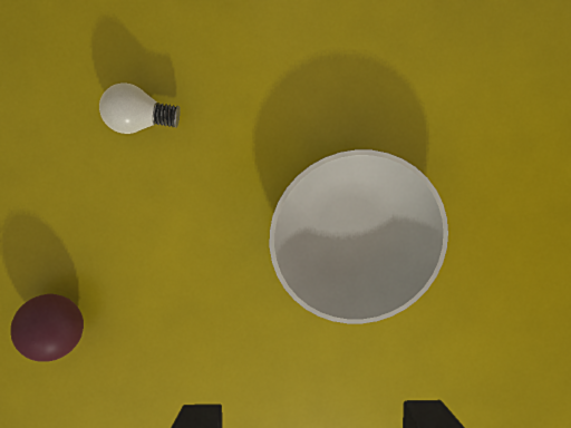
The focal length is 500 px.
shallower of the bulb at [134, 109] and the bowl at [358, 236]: the bulb
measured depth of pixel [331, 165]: 31 centimeters
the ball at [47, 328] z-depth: 31 centimeters
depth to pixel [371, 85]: 32 centimeters
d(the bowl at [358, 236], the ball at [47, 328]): 20 centimeters
